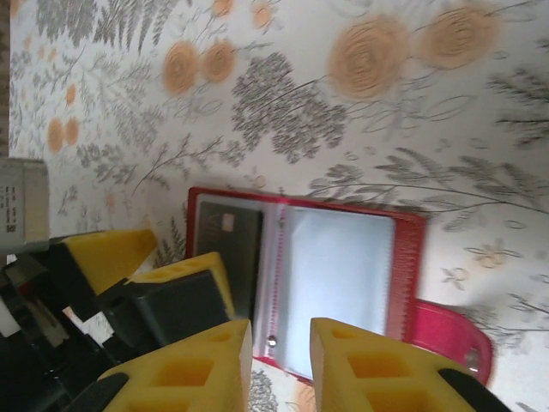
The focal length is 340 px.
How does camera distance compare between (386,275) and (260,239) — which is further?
(260,239)

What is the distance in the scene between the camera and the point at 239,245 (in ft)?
0.683

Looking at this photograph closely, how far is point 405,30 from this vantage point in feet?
0.523

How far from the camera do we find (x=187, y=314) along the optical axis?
153 mm

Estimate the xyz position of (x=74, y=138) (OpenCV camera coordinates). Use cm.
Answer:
(-21.3, -7.1, 34.9)

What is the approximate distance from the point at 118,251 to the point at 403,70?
8.72 inches

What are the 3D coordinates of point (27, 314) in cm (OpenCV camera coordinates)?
(-11.3, 4.9, 15.0)

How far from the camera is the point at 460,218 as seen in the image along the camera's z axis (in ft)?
0.486

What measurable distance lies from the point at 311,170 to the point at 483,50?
0.315 feet

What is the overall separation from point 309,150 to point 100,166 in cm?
22.8

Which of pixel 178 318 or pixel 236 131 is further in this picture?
pixel 236 131

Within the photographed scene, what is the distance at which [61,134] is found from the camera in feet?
1.199

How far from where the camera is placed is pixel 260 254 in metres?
0.201

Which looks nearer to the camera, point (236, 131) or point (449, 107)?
point (449, 107)

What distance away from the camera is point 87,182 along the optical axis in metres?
0.336

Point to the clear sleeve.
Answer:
[339, 284]

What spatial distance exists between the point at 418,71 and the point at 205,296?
0.482ft

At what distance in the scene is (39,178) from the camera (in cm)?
15.1
